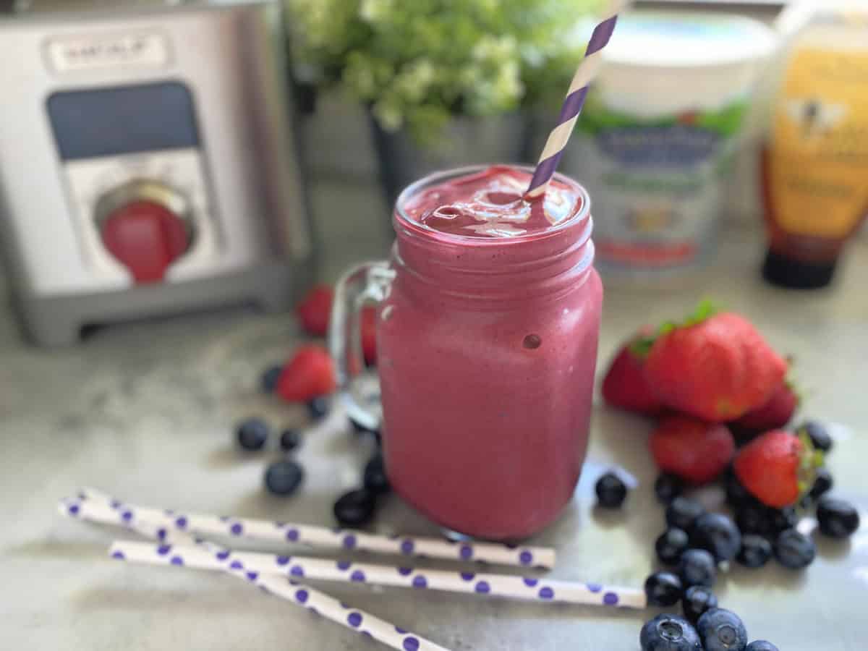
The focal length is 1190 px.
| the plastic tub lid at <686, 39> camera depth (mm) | 649 |
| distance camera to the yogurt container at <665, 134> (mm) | 630 |
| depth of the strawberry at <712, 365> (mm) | 516 |
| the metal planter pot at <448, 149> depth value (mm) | 635 |
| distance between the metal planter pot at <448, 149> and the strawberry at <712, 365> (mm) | 199 |
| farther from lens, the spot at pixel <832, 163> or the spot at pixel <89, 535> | spot at pixel <832, 163> |
